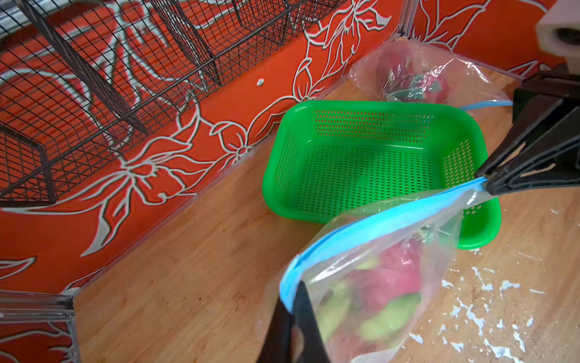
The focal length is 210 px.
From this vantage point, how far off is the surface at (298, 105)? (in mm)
475 mm
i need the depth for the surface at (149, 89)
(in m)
0.345 m
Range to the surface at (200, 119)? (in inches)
17.3 in
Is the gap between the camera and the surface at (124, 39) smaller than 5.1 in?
No
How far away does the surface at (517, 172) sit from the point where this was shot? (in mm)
185 mm
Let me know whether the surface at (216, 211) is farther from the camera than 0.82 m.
No
